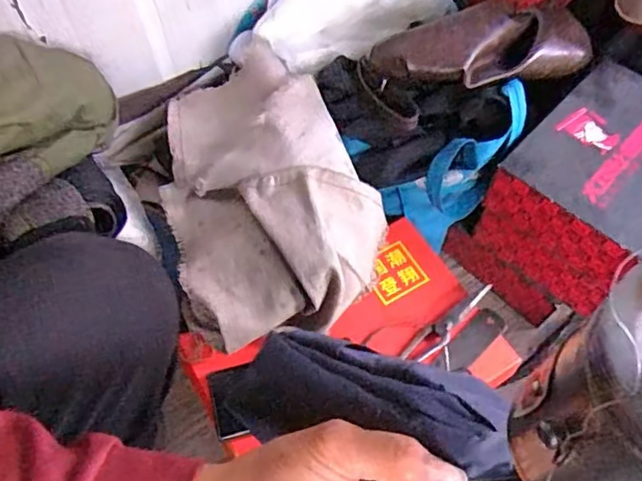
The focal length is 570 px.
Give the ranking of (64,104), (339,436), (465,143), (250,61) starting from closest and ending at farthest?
(339,436) < (64,104) < (465,143) < (250,61)

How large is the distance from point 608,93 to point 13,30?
1.993 feet

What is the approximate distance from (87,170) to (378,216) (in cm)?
30.8

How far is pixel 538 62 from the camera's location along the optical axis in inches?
23.84

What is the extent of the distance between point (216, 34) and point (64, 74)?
203 mm

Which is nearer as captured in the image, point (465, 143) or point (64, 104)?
point (64, 104)

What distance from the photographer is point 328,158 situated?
0.604m

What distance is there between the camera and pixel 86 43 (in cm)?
60.8

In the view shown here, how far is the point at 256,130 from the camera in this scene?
62.5cm

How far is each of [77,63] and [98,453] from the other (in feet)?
1.413

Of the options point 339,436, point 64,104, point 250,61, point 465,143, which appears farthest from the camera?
point 250,61

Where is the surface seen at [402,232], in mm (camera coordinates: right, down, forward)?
(94, -10, 666)

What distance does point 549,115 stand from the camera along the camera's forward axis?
2.053ft

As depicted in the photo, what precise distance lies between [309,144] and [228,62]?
0.193 metres

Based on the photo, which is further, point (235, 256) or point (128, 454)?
point (235, 256)

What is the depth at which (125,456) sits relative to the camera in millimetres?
286

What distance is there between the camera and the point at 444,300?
2.058ft

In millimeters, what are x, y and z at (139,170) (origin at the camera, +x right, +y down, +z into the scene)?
(-226, -87, 709)

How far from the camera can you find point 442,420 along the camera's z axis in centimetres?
28.1

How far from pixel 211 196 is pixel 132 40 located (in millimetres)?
195

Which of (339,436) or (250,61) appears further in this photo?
(250,61)

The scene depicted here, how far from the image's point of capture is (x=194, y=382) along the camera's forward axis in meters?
0.596

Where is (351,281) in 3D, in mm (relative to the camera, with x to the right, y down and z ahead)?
(32, 44, 610)
